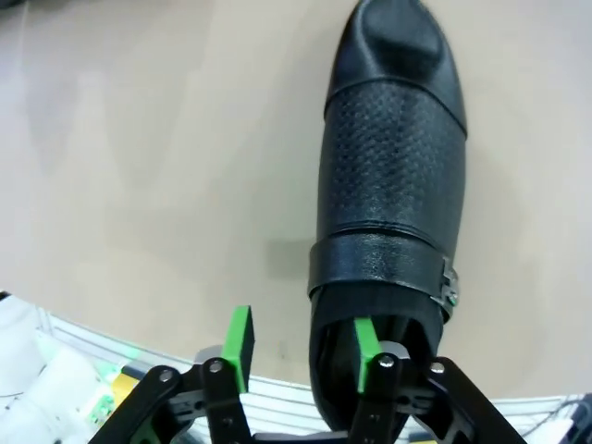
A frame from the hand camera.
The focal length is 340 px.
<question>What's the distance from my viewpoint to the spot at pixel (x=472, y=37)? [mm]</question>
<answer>The depth is 170 mm.</answer>
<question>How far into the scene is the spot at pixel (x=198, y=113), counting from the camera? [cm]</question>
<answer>Roughly 21.5 cm from the viewpoint.</answer>
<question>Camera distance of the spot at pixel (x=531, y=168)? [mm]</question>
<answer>Roughly 190 mm from the viewpoint.</answer>
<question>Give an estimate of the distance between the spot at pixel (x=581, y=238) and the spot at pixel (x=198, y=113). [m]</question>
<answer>Around 0.304 m.</answer>
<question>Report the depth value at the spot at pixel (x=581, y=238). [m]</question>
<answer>I'd say 0.195 m.</answer>
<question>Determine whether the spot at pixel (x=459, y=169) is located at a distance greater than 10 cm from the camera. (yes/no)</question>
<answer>Yes</answer>
